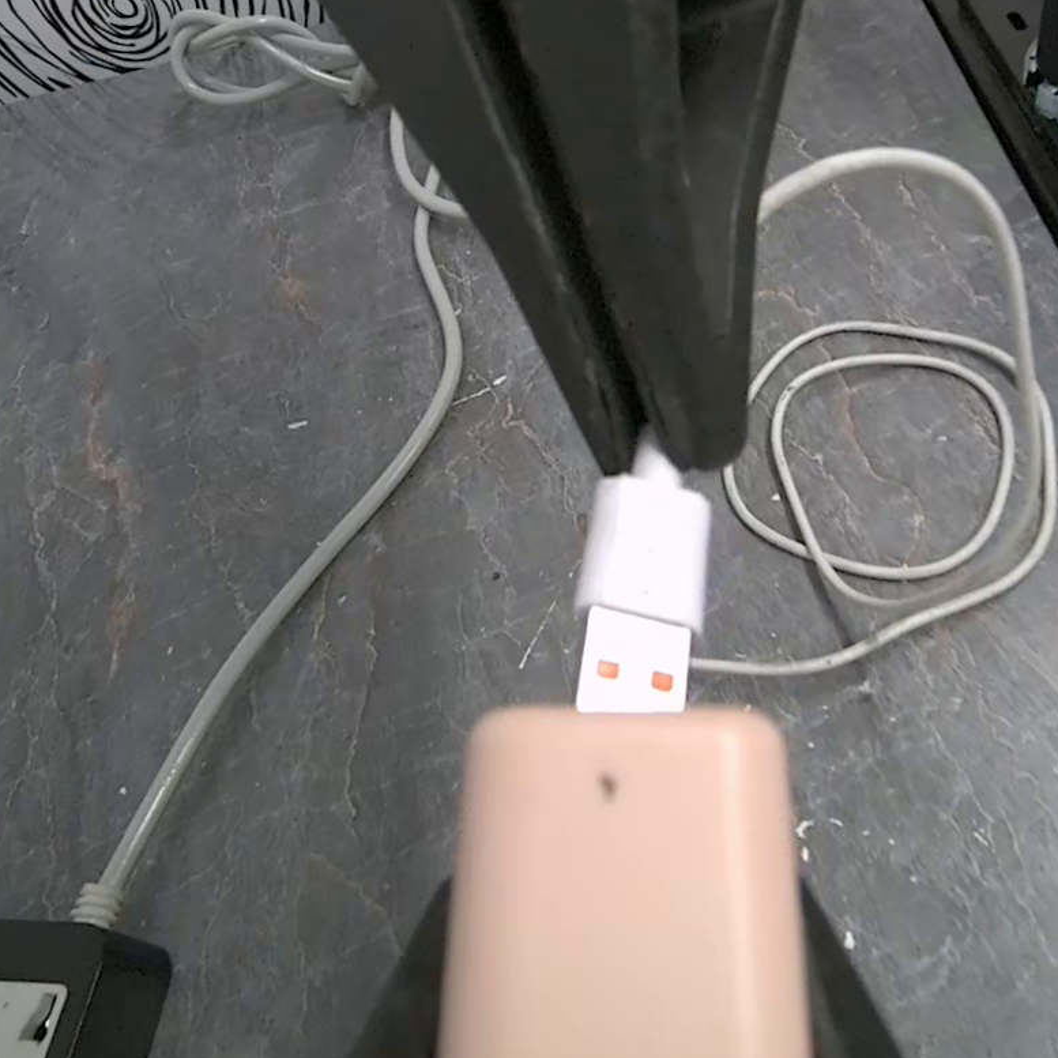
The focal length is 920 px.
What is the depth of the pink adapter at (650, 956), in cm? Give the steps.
True size: about 2.6 cm
Endpoints: (445, 956), (808, 956)
Size in the image = 808 - 445 = 363 px
Depth = focal length * true size / size in the image = 920 * 2.6 / 363 = 6.6 cm
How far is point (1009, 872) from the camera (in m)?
0.24
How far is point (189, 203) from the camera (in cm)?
51.2
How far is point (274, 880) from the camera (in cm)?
27.5
